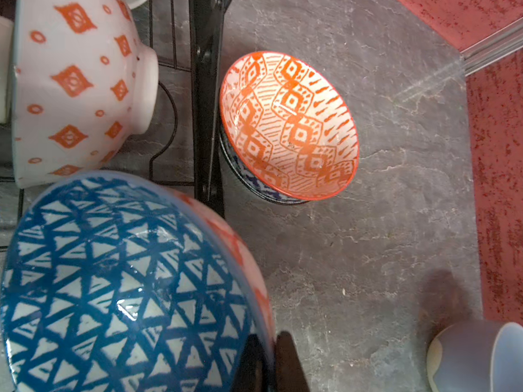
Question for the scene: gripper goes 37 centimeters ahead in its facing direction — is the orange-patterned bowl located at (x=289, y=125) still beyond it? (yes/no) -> No
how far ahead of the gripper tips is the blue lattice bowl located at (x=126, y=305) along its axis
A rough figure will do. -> 4 centimeters
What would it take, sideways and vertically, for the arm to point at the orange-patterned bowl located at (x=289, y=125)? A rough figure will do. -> 3 centimeters to the right, 2 centimeters up
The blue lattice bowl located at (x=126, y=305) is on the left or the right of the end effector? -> Left
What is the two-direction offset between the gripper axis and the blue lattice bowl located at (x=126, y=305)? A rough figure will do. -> 7 centimeters to the left, 3 centimeters down
